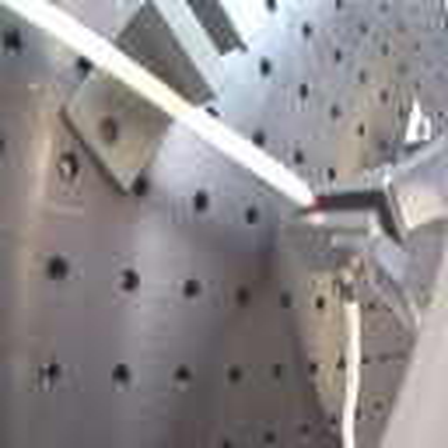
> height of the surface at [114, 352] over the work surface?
0.0 in
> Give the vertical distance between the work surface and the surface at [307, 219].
1.1 in
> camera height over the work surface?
4.5 in
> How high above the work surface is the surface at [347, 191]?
1.6 in
